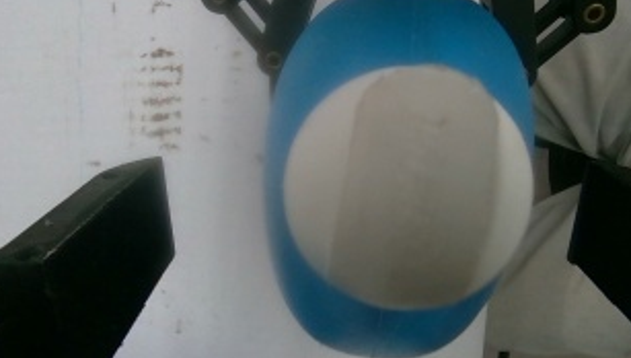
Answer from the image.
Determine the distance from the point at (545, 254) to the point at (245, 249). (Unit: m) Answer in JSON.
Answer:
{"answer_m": 0.298}
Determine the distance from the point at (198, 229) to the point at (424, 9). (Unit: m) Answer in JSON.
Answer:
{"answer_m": 0.276}
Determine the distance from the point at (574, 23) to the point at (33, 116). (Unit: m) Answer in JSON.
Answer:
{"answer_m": 0.353}
